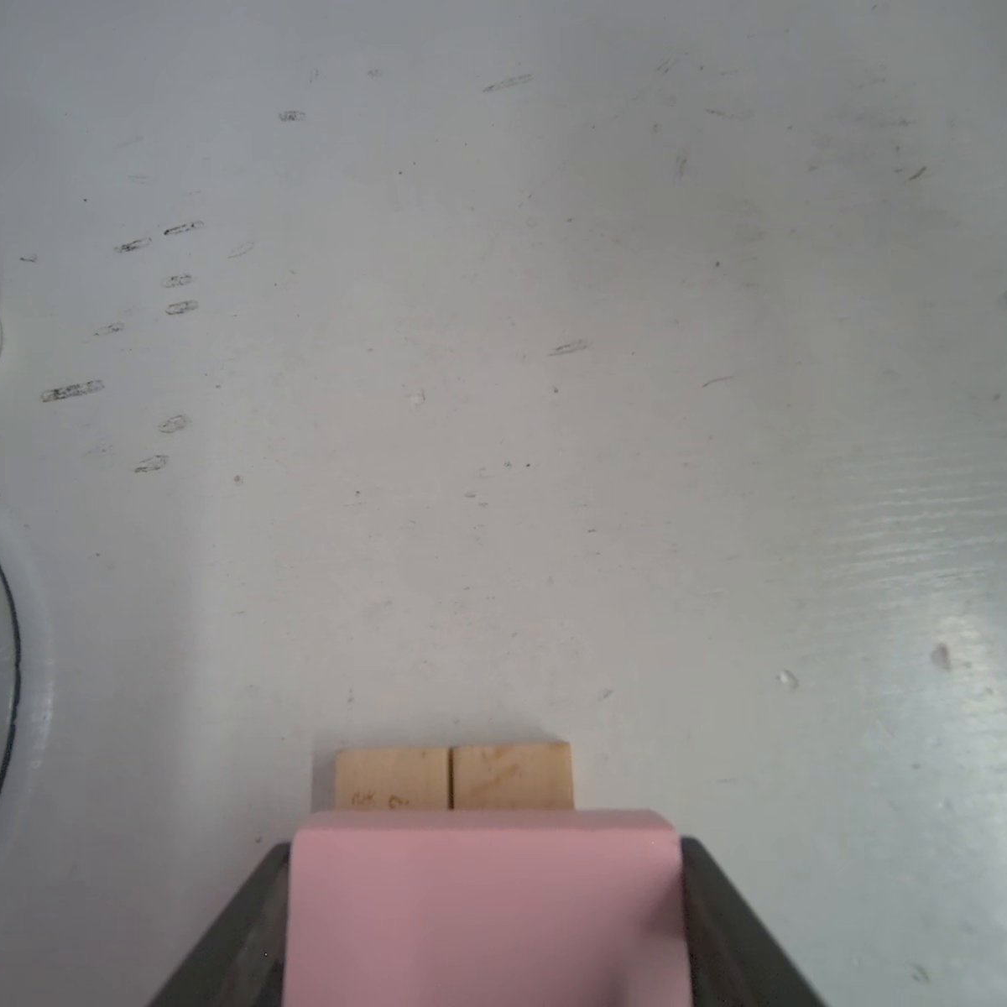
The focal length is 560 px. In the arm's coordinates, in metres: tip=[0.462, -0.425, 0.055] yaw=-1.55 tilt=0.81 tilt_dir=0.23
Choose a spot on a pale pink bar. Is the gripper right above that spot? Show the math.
Pale pink bar: pixel (482, 907)
Spot straight below the gripper: (466, 877)
Gap right in the image ≈ 0.006 m
Gap up in the image ≈ 0.000 m
Image right, in the arm's axes = (cos(yaw), sin(yaw)) = (cos(-1.55), sin(-1.55)) = (0.021, -1.000)
Image up, in the arm's axes = (-sin(yaw), cos(yaw)) = (1.000, 0.021)
Move = gap right · image right + gap up · image up = 0.006 · (0.021, -1.000) + 0.000 · (1.000, 0.021) = (0.000, -0.006) m
Target = tip + move = (0.462, -0.425) + (0.000, -0.006) = (0.462, -0.431) m
Length of the move = √(0.000² + (-0.006)²) = 0.006 m
Lined up (within 0.02 m)? 0.006 < 0.02, so yes
